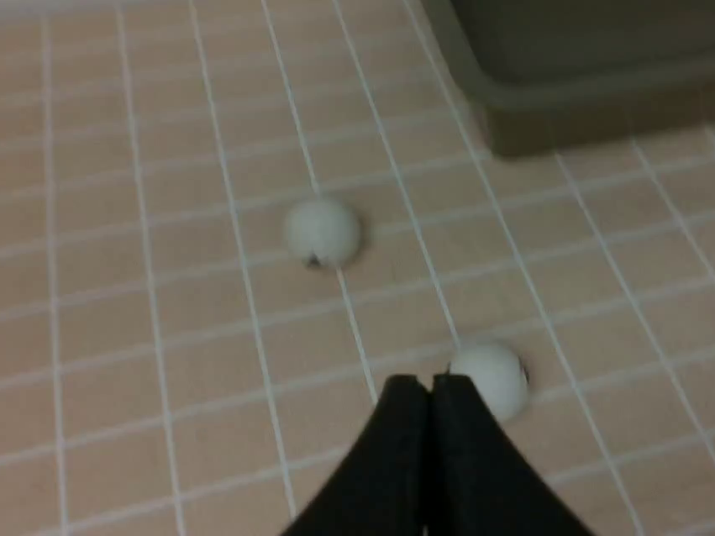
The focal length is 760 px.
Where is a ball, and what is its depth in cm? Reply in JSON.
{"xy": [486, 362], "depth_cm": 33.6}
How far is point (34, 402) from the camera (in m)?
0.356
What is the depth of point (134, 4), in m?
0.511
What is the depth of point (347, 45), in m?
0.494
